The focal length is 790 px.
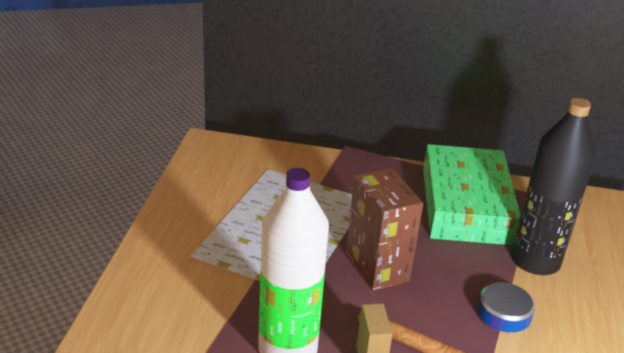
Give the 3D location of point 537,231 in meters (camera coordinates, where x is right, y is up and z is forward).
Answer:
(0.370, -0.090, 1.300)

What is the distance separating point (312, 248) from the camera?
1022 millimetres

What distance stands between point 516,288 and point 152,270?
0.589 meters

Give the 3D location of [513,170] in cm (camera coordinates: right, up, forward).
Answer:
(44.8, 1.2, 175.7)

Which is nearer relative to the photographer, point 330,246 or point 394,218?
point 394,218

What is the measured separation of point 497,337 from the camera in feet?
3.993

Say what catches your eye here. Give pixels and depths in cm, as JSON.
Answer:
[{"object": "box", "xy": [469, 195], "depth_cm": 142.1}, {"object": "bottle", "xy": [292, 269], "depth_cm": 103.4}]

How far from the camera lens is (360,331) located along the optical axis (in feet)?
3.759

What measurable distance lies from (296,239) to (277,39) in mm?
769

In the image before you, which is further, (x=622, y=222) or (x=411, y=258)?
(x=622, y=222)

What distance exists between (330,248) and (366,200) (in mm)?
161

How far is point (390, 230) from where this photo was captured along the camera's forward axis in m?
1.223

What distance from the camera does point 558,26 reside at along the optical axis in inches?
61.31

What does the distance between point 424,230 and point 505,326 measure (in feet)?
0.876

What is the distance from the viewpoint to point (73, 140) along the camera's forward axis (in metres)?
2.841

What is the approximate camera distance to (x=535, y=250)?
4.329 feet

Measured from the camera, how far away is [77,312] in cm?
214.7

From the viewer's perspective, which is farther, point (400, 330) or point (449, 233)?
point (449, 233)
